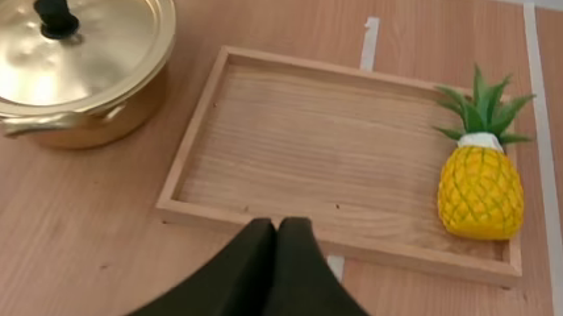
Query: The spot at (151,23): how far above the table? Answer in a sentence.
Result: Its height is 2.7in.
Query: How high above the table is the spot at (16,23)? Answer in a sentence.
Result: Its height is 2.9in.
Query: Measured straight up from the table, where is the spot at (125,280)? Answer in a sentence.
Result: Its height is 0.0in.
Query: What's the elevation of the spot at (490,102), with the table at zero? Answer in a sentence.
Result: Its height is 2.5in.
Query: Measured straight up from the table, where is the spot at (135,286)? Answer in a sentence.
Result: Its height is 0.0in.
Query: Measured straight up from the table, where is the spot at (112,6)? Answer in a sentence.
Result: It's 2.9in up.
